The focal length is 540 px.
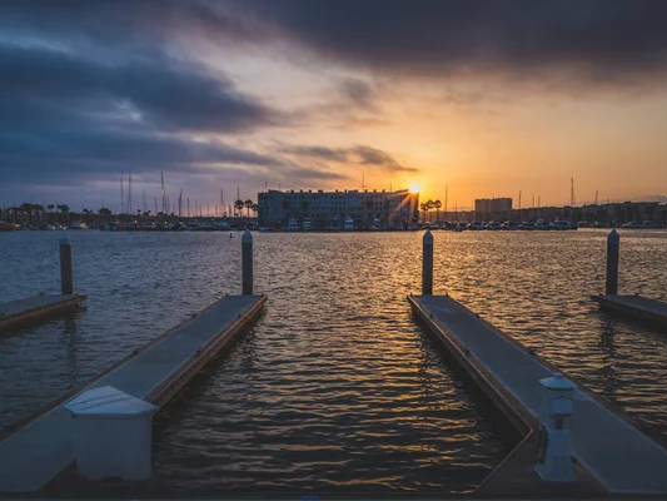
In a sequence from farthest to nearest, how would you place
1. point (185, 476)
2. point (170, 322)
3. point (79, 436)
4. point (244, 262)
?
point (244, 262)
point (170, 322)
point (185, 476)
point (79, 436)

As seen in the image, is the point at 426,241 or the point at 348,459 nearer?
the point at 348,459

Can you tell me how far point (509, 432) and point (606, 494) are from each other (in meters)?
3.55

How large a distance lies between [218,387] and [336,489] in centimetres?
555

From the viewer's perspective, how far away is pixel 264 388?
12145mm

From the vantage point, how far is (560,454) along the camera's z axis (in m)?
6.21

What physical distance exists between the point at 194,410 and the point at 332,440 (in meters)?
3.18

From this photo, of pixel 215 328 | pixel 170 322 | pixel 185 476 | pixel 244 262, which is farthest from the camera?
pixel 244 262

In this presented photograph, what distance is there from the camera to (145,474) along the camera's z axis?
634cm

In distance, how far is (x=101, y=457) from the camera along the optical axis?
620 cm

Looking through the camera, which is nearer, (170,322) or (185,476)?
(185,476)

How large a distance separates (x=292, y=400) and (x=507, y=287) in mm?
22777

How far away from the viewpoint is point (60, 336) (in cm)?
1802

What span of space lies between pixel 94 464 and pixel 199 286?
26.8 meters

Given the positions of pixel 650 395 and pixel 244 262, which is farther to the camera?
pixel 244 262

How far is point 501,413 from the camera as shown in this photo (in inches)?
402

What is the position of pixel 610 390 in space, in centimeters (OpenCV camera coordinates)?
(616, 311, 1199)

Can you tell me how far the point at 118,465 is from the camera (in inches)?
245

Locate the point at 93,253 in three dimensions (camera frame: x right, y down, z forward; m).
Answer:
(-32.72, 0.45, 73.49)

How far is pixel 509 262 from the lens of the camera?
171 feet

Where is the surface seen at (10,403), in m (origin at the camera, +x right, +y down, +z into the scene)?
(-6.68, 3.17, 11.16)

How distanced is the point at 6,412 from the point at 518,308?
19369 mm

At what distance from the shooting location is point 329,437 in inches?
364
